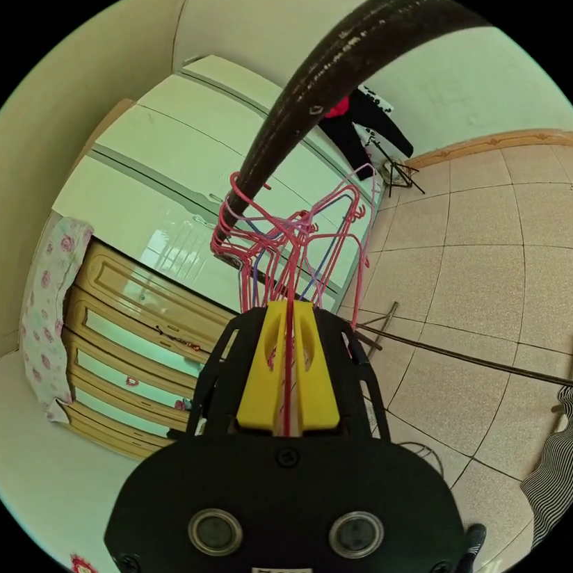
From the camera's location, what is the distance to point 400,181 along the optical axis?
7.636 feet

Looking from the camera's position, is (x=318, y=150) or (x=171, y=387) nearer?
(x=171, y=387)

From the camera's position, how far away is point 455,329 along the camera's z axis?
3.467ft

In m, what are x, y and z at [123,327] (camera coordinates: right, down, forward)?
(-1.509, 0.336, 1.394)

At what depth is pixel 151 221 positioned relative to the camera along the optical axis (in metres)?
1.406

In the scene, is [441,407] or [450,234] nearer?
[441,407]

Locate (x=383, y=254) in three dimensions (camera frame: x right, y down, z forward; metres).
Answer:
(1.127, -0.397, 2.111)

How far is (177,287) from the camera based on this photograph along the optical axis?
1.625m

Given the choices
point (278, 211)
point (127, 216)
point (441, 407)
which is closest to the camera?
point (441, 407)

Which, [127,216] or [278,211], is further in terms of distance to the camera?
[278,211]

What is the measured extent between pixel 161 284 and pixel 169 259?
0.800ft

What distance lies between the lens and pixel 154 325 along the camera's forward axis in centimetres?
152.8

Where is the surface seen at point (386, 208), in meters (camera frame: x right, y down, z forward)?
(1.402, -1.129, 2.445)

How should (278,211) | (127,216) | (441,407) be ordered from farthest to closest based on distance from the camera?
(278,211) → (127,216) → (441,407)

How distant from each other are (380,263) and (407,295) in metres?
0.596

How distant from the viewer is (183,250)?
155.9 cm

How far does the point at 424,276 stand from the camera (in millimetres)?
1508

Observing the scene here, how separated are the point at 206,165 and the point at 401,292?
2.159 meters

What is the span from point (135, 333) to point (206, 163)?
1691 mm

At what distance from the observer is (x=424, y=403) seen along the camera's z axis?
3.219ft

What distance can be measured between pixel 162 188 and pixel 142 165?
33.1cm

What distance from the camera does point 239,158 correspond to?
1669 mm

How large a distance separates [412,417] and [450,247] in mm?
1463
